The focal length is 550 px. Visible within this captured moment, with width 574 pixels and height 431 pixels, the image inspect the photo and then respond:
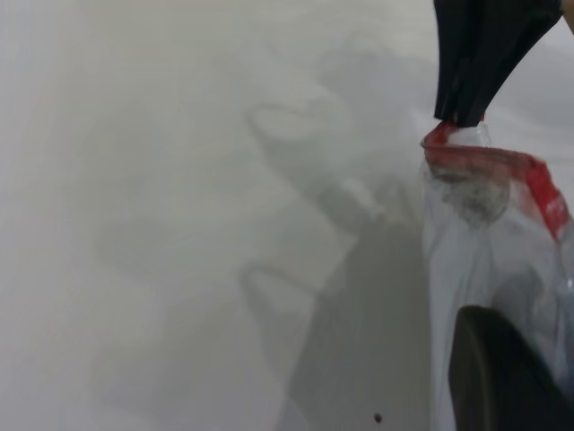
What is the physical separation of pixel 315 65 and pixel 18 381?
0.329 meters

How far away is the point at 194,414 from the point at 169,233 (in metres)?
0.112

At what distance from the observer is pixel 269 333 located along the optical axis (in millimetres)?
306

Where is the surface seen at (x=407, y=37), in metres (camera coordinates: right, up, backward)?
(0.109, 0.176, -0.526)

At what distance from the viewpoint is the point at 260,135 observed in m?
0.404

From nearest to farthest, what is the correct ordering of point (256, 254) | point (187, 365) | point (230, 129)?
point (187, 365), point (256, 254), point (230, 129)

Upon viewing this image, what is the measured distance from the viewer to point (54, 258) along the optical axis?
0.308 m

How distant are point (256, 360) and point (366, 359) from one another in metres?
0.062

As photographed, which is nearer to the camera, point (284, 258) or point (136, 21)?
point (284, 258)

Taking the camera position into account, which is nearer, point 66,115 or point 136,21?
point 66,115

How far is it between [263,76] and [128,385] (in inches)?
10.65

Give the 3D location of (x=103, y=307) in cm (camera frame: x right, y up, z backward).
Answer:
(-10.1, -4.6, -29.6)

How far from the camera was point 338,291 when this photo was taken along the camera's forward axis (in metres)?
0.331

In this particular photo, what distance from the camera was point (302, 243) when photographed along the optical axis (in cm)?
34.9

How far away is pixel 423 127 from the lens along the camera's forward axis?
446mm

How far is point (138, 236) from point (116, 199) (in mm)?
31

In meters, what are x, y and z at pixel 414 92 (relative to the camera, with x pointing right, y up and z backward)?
(0.104, 0.112, -0.474)

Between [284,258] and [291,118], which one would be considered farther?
[291,118]

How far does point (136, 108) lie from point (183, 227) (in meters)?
0.112

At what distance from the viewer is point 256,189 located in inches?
14.56

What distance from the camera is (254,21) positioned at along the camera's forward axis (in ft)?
1.615

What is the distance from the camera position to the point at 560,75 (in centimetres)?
54.2

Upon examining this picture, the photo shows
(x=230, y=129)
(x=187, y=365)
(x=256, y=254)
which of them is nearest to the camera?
(x=187, y=365)
